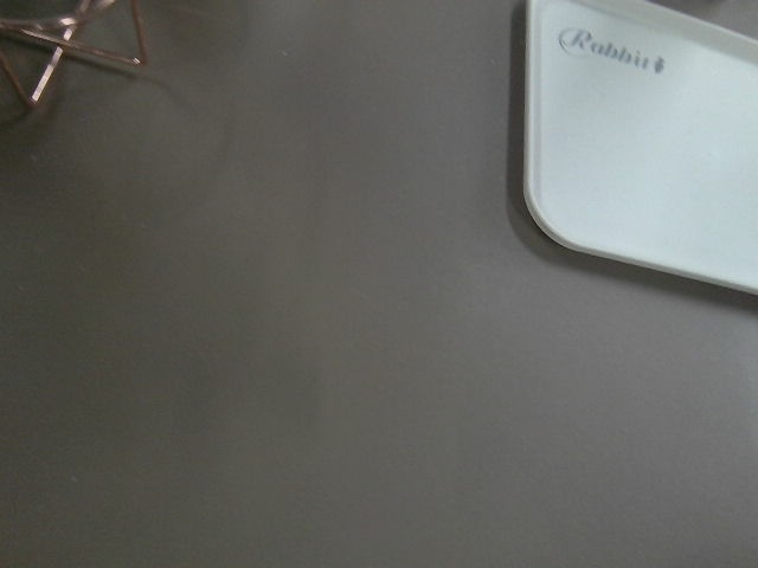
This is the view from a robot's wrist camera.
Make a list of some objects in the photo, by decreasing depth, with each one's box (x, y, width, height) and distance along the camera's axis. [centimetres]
white plastic tray: [526, 0, 232, 293]; 38.4 cm
copper wire stand: [0, 0, 147, 109]; 29.9 cm

